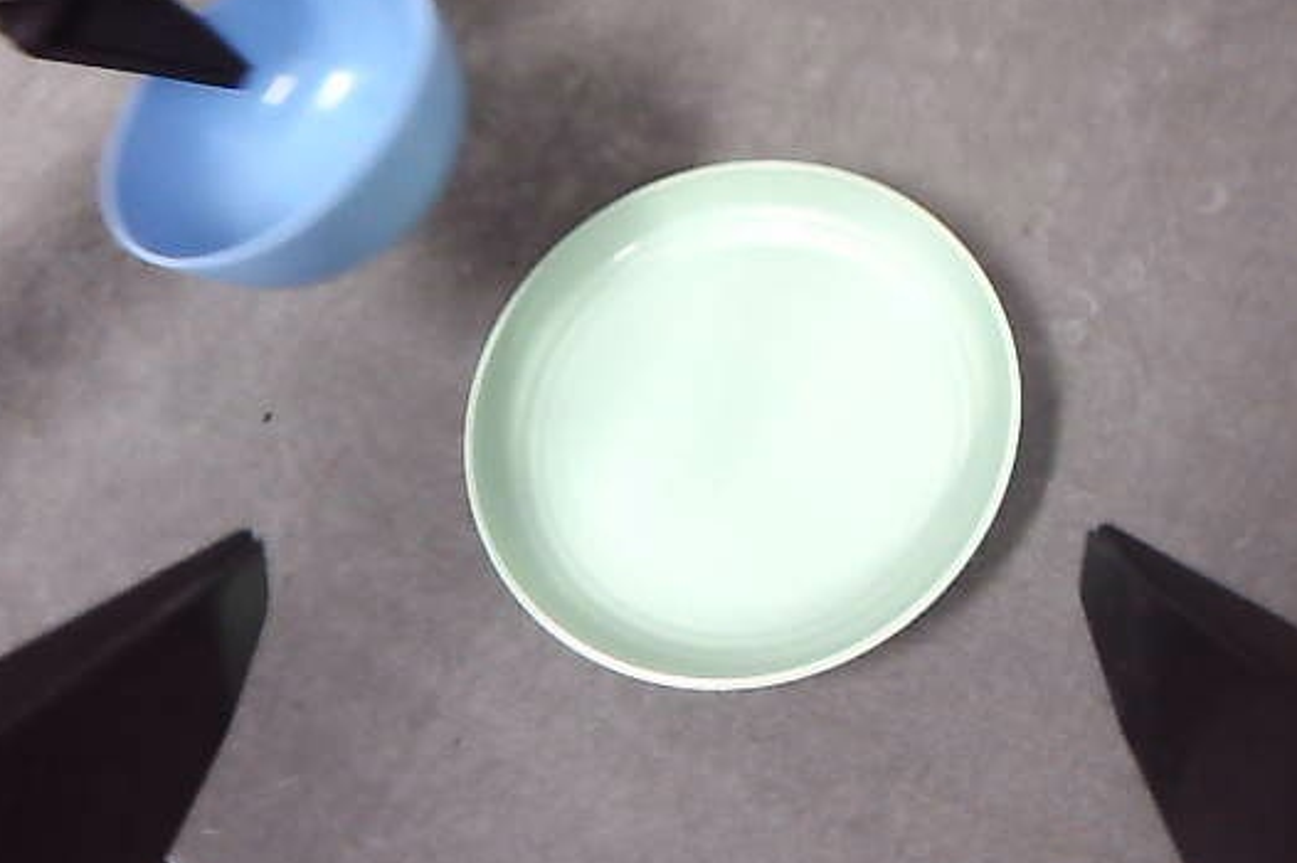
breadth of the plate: 199 millimetres
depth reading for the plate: 414 millimetres
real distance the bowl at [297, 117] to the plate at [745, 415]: 209 millimetres
